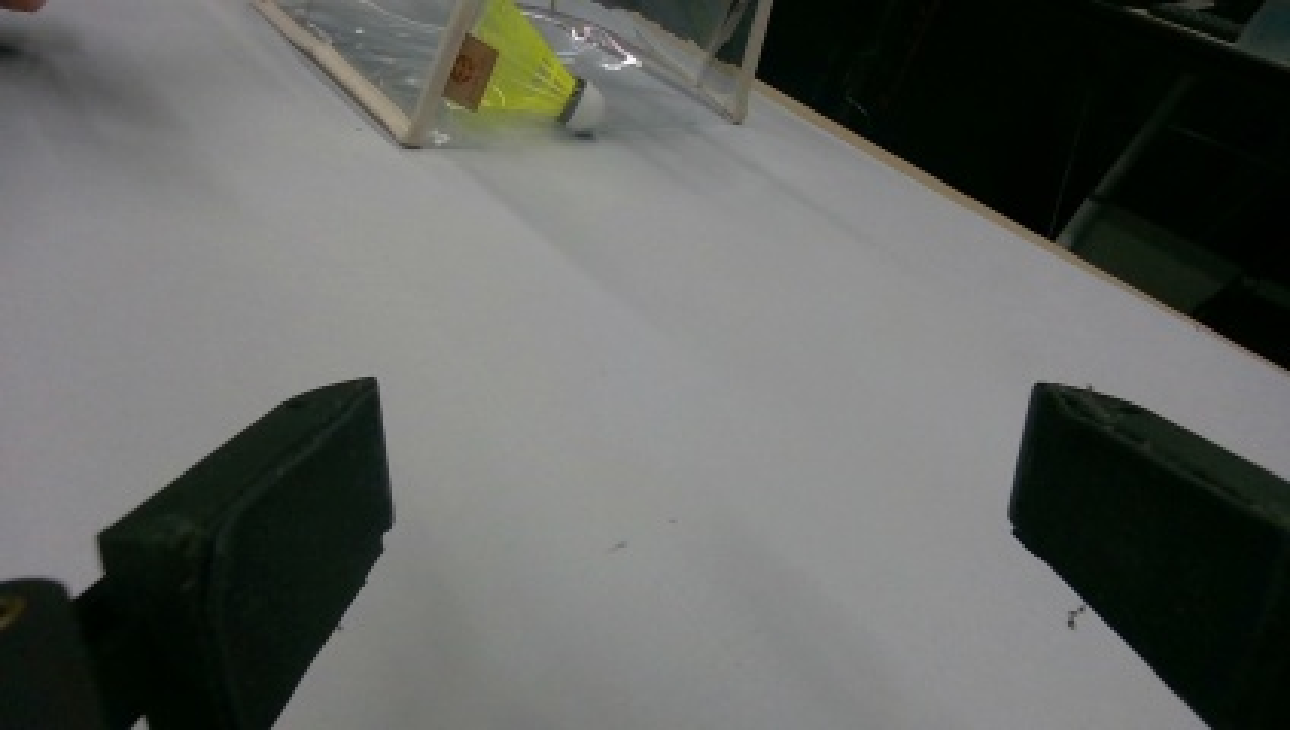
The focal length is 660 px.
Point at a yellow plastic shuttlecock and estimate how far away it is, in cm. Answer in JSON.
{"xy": [533, 86], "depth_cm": 35.0}
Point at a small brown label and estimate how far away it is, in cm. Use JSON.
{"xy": [476, 59], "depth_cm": 31.0}
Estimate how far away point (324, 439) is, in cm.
7.2
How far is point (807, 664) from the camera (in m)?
0.164
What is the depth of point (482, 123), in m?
0.361
